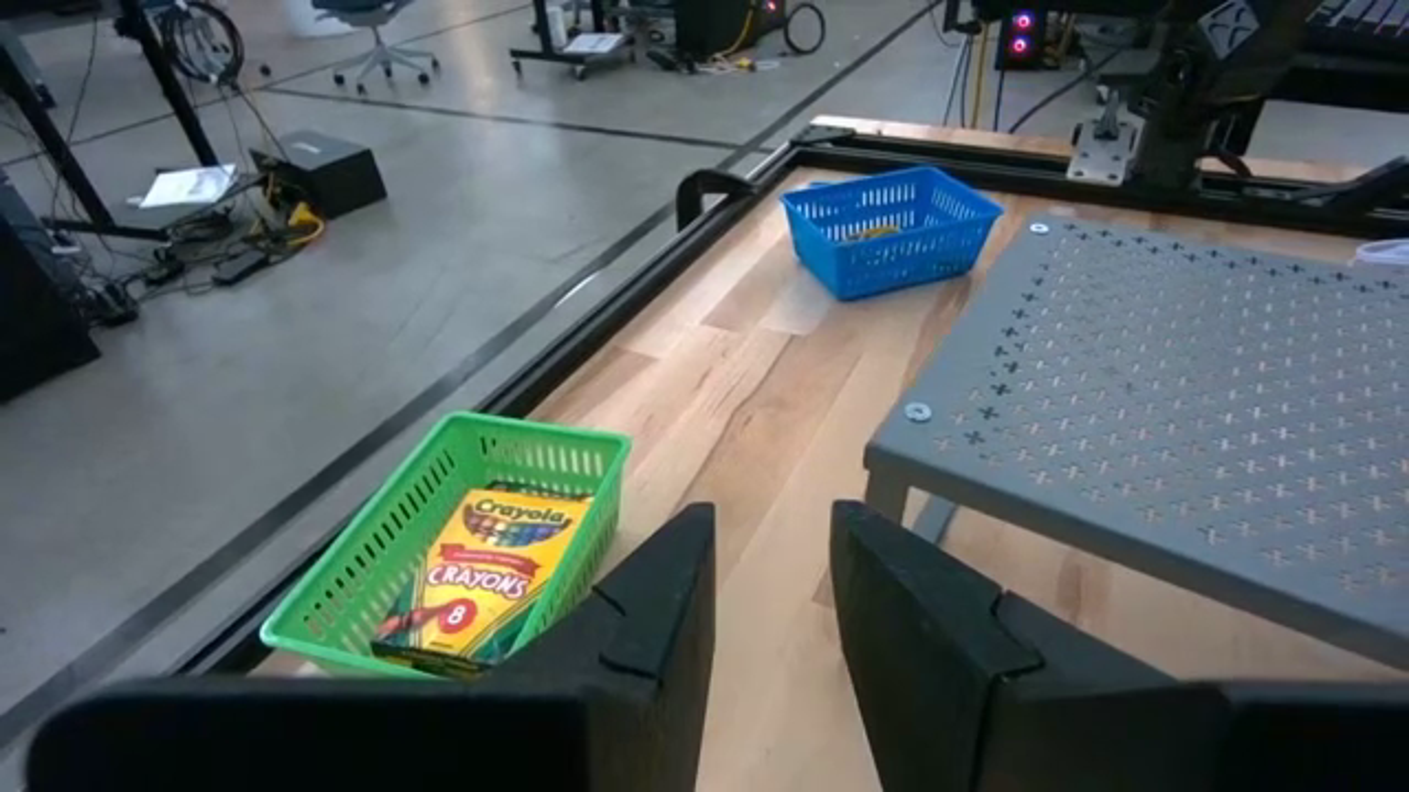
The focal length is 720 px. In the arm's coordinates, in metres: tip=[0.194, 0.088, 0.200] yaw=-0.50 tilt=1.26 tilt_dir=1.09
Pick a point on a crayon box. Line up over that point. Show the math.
Crayon box: at (478, 566)
Where the gripper would land: below the picture
Offset right in the picture ~ -0.136 m
Offset up in the picture ~ 0.148 m
Picture right, in the arm's axes = (cos(yaw), sin(yaw)) = (cos(-0.50), sin(-0.50)) = (0.878, -0.479)
Picture up, in the arm's axes = (-sin(yaw), cos(yaw)) = (0.479, 0.878)
Move = offset right * picture right + offset up * picture up = -0.136 * (0.878, -0.479) + 0.148 * (0.479, 0.878) = (-0.049, 0.195) m
Target = tip + move = (0.194, 0.088) + (-0.049, 0.195) = (0.145, 0.283) m
Distance to move = sqrt((-0.049)**2 + 0.195**2) = 0.201 m
Lined up already (within 0.02 m)? 0.201 >= 0.02, so no
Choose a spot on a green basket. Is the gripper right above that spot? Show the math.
Green basket: at (353, 584)
Where the gripper would land: below the picture
Offset right in the picture ~ -0.190 m
Offset up in the picture ~ 0.132 m
Picture right, in the arm's axes = (cos(yaw), sin(yaw)) = (cos(-0.50), sin(-0.50)) = (0.878, -0.479)
Picture up, in the arm's axes = (-sin(yaw), cos(yaw)) = (0.479, 0.878)
Move = offset right * picture right + offset up * picture up = -0.190 * (0.878, -0.479) + 0.132 * (0.479, 0.878) = (-0.104, 0.207) m
Target = tip + move = (0.194, 0.088) + (-0.104, 0.207) = (0.090, 0.295) m
Distance to move = sqrt((-0.104)**2 + 0.207**2) = 0.232 m
Lined up (within 0.02 m)? 0.232 >= 0.02, so no
